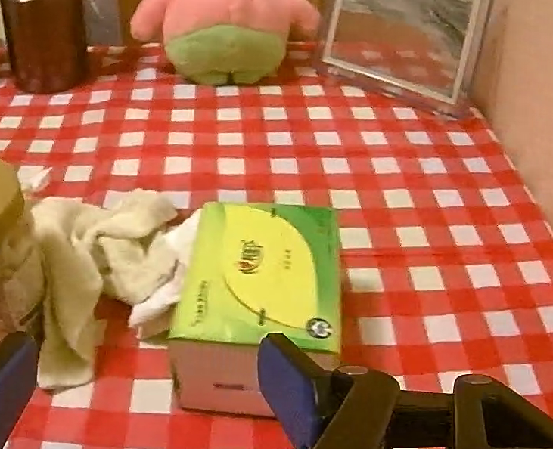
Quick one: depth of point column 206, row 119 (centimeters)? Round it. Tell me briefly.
Point column 206, row 119 sits 65 cm from the camera.
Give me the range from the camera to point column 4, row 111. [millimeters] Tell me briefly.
Point column 4, row 111 lies at roughly 653 mm from the camera.
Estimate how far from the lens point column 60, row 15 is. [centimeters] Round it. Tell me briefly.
From the viewpoint of this photo, point column 60, row 15 is 65 cm away.
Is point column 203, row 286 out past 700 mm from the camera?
no
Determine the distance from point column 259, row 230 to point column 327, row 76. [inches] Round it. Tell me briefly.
Point column 327, row 76 lies at a distance from point column 259, row 230 of about 16 in.
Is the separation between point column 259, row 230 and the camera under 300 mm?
no
